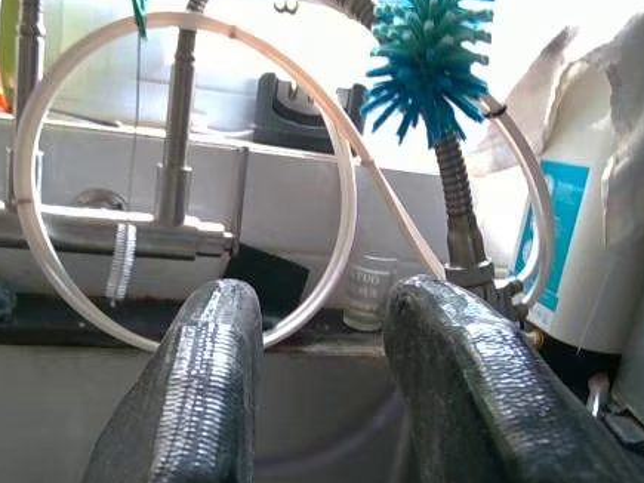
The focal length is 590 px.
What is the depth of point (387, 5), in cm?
27.8
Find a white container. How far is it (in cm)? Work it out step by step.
Location: (585, 305)
Endpoints: (585, 348), (607, 82)
Apparent size = √((607 - 585)² + (348 - 82)²) = 267 px
Physical size ≈ 17.6 cm
Depth = focal length · physical size / apparent size = 590 · 17.6 / 267 = 38.9 cm
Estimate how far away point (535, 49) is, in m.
0.465
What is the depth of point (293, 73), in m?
0.376
